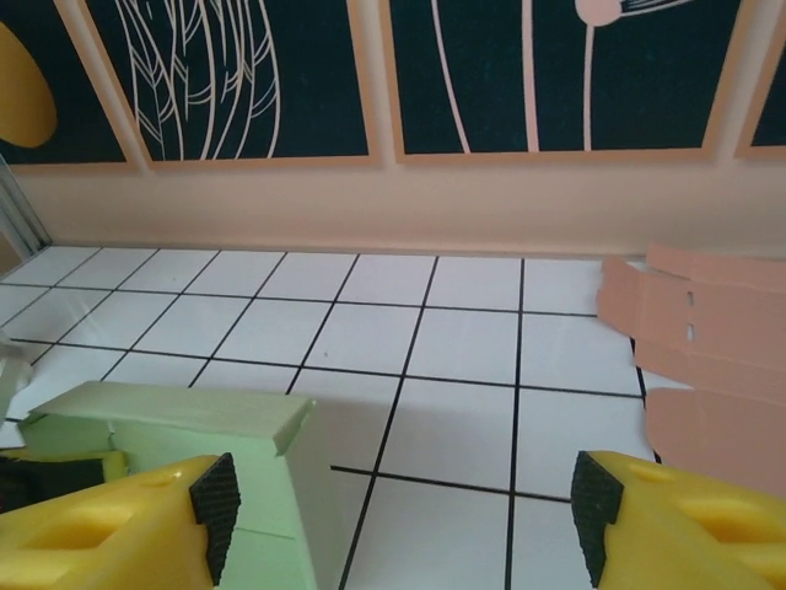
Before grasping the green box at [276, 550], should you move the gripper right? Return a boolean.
false
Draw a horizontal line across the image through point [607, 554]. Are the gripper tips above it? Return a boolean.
true
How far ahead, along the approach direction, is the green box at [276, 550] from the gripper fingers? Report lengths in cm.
12.2 cm
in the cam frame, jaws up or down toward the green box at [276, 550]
down
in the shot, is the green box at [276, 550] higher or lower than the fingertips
lower
